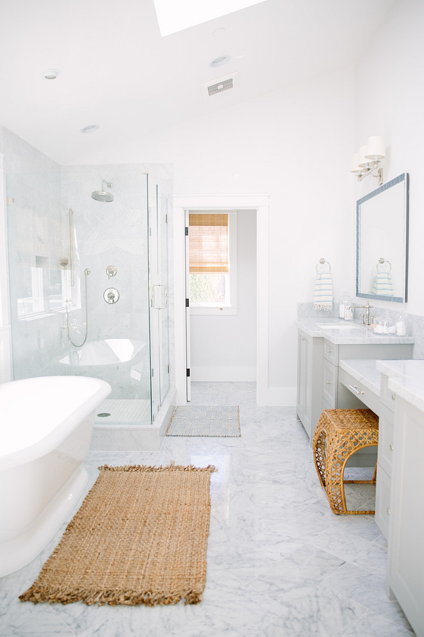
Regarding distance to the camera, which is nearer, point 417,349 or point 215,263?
point 417,349

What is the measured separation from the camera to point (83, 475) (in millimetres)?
2459

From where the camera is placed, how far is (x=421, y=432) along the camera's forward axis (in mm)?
1316

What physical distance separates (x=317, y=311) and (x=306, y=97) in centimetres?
198

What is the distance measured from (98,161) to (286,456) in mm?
3094

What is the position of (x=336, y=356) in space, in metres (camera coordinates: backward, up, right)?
(-2.65, -0.24, 0.79)

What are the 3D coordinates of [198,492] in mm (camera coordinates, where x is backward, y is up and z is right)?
(-2426, -1014, -81)

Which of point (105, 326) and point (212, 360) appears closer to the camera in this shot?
point (105, 326)

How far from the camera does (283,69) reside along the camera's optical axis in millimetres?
3459

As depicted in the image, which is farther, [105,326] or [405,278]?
[105,326]

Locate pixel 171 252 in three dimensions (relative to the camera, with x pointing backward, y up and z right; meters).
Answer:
(-4.01, 0.63, -0.39)

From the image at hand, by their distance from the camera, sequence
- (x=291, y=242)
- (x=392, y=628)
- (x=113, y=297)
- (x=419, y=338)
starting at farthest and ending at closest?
(x=291, y=242)
(x=113, y=297)
(x=419, y=338)
(x=392, y=628)

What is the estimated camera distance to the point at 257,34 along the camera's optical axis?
2795 millimetres

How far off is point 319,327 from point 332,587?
1.90 metres

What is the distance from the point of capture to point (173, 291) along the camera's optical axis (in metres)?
4.04

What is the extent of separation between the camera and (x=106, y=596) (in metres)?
1.62

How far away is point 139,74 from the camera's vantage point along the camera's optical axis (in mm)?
2799

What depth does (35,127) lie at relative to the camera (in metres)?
2.98

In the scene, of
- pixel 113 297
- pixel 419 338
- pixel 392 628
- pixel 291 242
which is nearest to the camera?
pixel 392 628

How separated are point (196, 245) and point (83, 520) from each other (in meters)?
3.53

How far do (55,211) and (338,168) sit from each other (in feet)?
8.36

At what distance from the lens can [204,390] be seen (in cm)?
473

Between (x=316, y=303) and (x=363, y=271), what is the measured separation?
1.69ft
